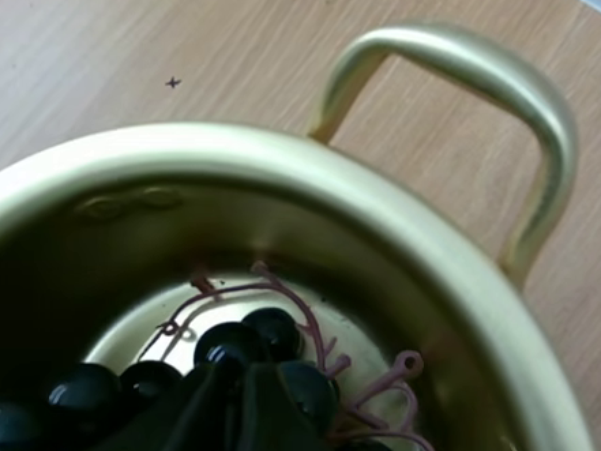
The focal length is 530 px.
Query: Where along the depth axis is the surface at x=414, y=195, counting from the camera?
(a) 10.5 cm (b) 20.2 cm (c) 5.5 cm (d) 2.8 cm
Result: a
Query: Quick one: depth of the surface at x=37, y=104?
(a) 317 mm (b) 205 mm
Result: b
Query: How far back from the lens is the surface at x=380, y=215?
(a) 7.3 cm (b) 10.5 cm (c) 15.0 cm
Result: b
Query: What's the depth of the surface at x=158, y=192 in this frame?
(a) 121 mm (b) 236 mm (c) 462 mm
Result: a
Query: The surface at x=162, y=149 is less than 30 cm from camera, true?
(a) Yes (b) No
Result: a
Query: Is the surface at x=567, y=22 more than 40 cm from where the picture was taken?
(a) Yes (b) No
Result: b
